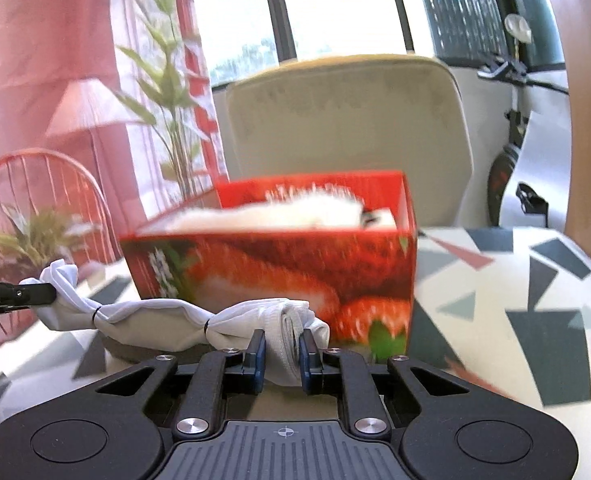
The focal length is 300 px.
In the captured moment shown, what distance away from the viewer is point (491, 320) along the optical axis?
0.891 feet

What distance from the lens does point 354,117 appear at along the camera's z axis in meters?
0.45

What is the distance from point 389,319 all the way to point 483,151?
168.5 centimetres

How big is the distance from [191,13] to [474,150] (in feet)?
5.08

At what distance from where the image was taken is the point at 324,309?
0.821 feet

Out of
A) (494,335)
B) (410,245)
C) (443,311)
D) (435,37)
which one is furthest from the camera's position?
(435,37)

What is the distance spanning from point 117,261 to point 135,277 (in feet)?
1.15

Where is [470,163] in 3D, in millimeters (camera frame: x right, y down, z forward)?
(336, -152, 500)

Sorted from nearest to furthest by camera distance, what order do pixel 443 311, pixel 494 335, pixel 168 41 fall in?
pixel 494 335
pixel 443 311
pixel 168 41

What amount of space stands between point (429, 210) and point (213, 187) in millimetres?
402

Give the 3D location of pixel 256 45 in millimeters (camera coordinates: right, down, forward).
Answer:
(-230, -1251, 1638)

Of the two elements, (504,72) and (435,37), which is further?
(435,37)

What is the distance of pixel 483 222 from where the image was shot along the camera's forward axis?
5.215 feet

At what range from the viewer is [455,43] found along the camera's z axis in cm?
138.9

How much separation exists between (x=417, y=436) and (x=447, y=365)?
0.23 meters

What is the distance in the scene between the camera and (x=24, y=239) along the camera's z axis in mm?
404

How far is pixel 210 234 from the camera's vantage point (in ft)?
0.84

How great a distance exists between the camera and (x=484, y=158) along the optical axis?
1463 mm

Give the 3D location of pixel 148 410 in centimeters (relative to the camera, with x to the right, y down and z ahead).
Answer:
(-3.5, 4.0, 5.8)

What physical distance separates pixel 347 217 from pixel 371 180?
16.5 cm

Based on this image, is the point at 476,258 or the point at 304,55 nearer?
the point at 476,258

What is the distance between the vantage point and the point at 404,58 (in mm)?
374

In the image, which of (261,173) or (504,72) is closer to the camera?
(261,173)
